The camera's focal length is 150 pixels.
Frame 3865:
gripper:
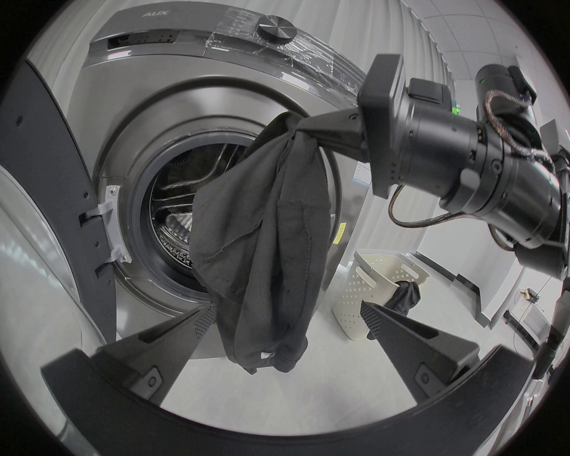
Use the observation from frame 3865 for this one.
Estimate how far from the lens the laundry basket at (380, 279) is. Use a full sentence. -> Relative to the camera, the laundry basket at (380, 279) sits at a depth of 0.469 m.
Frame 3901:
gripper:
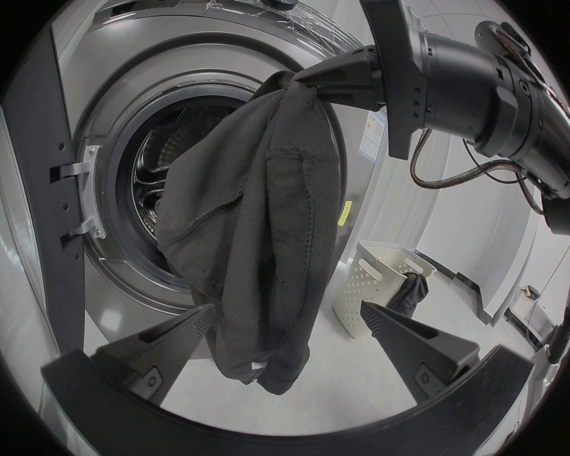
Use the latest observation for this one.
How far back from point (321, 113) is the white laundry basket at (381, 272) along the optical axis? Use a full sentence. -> From the camera, the white laundry basket at (381, 272) is more distant than point (321, 113) by 0.362 m.
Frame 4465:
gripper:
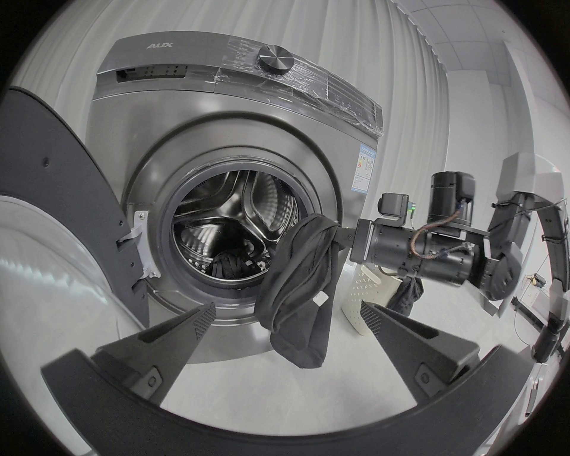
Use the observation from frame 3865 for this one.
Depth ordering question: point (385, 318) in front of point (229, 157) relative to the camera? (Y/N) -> Y
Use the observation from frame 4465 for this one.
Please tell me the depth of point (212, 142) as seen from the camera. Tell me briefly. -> Point (212, 142) lies at roughly 0.204 m from the camera.
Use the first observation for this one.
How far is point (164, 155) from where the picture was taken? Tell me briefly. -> The range from the camera to point (164, 155) is 0.160 m.
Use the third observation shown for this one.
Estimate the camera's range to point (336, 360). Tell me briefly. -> Along the camera's viewing axis, point (336, 360) is 0.468 m out.
